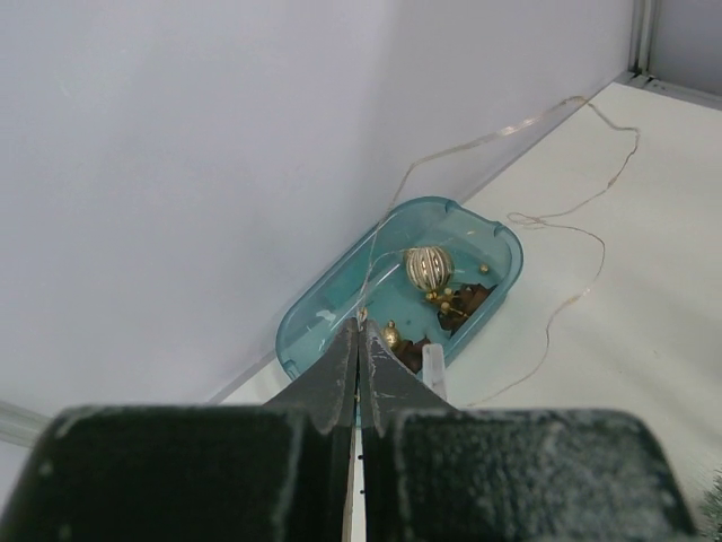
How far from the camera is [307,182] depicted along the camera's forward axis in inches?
24.77

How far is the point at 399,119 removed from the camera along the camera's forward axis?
65.0 cm

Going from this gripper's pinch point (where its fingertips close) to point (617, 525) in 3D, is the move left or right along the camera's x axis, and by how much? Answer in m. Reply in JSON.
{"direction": "right", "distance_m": 0.019}

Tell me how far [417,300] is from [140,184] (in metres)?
0.430

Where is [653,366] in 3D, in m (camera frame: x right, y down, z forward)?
(0.355, 0.113, 0.536)

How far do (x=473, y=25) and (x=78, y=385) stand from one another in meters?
0.761

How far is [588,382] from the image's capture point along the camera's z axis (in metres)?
0.553

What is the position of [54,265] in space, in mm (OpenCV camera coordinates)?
(-364, -10, 512)

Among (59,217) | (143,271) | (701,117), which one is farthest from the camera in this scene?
(701,117)

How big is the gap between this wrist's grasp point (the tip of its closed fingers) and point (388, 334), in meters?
0.530

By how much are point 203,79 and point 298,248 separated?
27.8 centimetres

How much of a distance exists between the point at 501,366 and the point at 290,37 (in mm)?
496

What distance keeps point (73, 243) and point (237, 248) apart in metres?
0.198

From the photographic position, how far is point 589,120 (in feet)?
2.657

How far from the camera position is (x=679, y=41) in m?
0.792

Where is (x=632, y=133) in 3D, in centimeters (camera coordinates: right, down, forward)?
(46.2, -24.3, 75.4)

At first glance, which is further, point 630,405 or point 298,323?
point 298,323

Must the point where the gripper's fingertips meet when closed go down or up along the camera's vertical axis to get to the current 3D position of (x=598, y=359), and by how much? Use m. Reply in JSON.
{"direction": "down", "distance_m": 0.092}

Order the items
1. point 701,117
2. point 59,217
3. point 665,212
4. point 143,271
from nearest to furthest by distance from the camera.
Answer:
point 59,217, point 143,271, point 665,212, point 701,117

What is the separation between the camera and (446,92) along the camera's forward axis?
2.189 ft

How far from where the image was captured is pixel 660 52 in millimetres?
831

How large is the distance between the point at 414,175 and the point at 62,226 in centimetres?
49.5

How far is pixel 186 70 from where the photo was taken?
472mm

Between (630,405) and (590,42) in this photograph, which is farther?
(590,42)

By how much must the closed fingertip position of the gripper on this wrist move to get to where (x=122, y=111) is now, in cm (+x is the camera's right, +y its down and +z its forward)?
(-25.4, -19.0, 31.2)

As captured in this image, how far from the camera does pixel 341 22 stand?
0.528 m

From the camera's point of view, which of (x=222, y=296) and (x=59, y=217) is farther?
(x=222, y=296)
